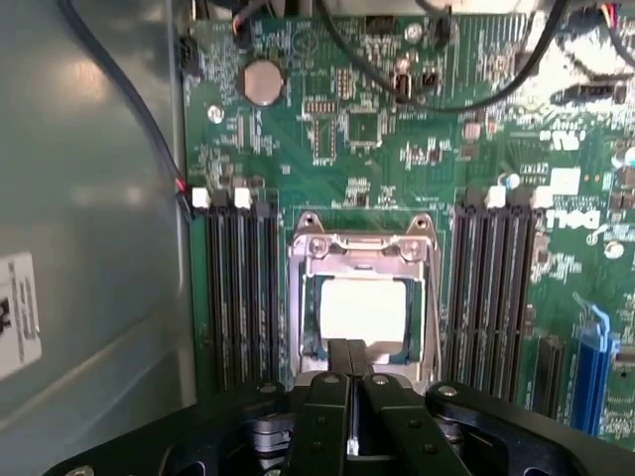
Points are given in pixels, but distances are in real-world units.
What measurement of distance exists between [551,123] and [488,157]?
0.032m

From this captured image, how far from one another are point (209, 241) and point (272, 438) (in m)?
0.121

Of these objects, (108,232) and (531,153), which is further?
(531,153)

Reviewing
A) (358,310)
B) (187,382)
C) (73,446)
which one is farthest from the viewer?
(187,382)

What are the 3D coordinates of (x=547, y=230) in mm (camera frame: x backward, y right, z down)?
(-189, 112, -6)

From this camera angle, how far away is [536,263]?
19.1 cm

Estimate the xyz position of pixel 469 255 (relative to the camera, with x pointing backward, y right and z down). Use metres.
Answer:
(-0.191, 0.075, 0.006)

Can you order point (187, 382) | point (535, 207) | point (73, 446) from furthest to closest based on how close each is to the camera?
point (187, 382)
point (535, 207)
point (73, 446)

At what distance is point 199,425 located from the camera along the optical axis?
0.284ft

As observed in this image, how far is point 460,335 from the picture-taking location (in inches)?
7.78

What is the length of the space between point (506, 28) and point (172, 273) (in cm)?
19.4

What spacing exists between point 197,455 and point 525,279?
169 mm

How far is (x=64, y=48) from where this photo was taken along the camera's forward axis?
115 mm

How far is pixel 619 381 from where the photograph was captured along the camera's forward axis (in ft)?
0.650

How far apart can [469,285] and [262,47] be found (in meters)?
0.154

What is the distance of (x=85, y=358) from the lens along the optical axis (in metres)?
0.129

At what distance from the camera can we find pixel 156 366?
0.180 metres

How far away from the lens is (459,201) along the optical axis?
186mm

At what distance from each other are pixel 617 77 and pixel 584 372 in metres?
0.141

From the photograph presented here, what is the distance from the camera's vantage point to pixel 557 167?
0.183m

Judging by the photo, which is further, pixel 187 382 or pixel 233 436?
pixel 187 382

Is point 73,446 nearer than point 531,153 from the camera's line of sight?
Yes

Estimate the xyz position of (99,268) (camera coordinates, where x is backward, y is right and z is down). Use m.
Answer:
(-0.135, -0.076, 0.009)
